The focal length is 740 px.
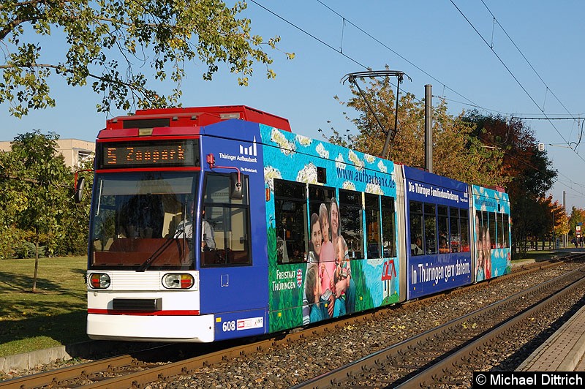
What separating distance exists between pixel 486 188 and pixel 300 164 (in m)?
15.6

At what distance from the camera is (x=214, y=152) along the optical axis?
984cm

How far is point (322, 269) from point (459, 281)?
9944 millimetres

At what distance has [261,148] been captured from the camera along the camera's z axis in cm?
1080

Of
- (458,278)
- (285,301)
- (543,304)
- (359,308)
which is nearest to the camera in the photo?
(285,301)

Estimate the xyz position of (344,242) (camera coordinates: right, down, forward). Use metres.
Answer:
(0.94, 0.86, 13.40)

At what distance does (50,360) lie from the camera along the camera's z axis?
33.3 feet

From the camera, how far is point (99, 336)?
9609mm

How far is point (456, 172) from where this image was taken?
125ft

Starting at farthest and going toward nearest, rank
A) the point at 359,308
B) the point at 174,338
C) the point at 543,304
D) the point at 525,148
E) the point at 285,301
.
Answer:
1. the point at 525,148
2. the point at 543,304
3. the point at 359,308
4. the point at 285,301
5. the point at 174,338

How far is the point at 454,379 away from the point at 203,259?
3.42m

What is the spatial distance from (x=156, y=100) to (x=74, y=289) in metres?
11.1

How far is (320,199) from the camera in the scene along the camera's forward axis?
12484 millimetres

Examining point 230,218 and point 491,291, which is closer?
point 230,218

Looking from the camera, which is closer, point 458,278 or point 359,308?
point 359,308

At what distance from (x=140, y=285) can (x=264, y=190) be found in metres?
2.36

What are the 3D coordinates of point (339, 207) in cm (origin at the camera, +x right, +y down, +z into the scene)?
(84, 23, 1327)

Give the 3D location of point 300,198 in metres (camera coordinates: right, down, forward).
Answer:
(0.12, 0.06, 11.80)

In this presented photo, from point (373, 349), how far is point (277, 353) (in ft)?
5.12

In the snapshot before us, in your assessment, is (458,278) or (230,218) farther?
(458,278)

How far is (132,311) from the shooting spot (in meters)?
9.43

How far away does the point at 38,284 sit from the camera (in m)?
26.0

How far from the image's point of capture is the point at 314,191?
40.2 ft
